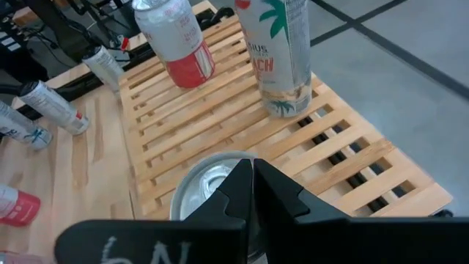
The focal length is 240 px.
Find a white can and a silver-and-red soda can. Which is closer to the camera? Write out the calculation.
White can: pixel (18, 127), depth: about 56.6 cm
Silver-and-red soda can: pixel (20, 204), depth: about 46.7 cm
Compare the depths: 46.7 < 56.6
Closer to the camera: silver-and-red soda can
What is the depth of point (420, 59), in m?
1.48
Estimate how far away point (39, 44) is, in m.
2.30
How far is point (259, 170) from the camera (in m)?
0.09
